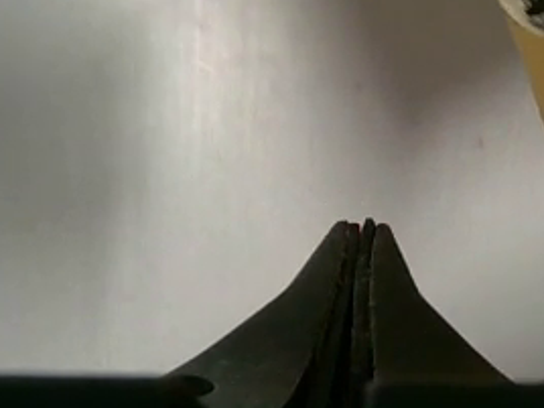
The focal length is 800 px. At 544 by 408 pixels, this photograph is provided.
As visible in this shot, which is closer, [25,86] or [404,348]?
[404,348]

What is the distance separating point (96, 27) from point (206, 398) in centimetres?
18.5

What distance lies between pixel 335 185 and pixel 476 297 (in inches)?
3.15

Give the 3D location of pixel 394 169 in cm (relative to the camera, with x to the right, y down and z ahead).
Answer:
(4.4, -1.2, 28.0)

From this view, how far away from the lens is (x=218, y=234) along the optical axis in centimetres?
27.2

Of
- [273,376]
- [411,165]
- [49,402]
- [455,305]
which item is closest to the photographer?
[49,402]

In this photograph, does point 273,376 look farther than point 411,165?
No

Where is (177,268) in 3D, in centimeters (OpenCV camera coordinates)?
(-3.0, 2.1, 27.2)

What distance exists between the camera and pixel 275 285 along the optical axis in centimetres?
28.4

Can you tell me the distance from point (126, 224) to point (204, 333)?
0.049 metres

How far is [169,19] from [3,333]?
111 mm

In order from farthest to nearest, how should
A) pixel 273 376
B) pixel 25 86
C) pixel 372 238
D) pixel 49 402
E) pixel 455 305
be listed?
pixel 455 305
pixel 25 86
pixel 372 238
pixel 273 376
pixel 49 402

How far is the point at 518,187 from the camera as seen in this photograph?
297mm

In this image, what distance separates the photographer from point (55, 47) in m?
0.238

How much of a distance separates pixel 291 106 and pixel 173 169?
4.3cm

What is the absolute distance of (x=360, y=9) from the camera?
0.256 metres

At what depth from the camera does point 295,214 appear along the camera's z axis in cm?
27.6

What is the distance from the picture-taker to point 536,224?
0.306m

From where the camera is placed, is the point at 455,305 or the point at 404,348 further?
the point at 455,305

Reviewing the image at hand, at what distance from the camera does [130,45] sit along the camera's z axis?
0.242 m

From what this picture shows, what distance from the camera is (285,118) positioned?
0.263 metres

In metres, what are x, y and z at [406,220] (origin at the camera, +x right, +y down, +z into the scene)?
(0.050, 0.006, 0.289)

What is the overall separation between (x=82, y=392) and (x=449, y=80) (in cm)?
25.3
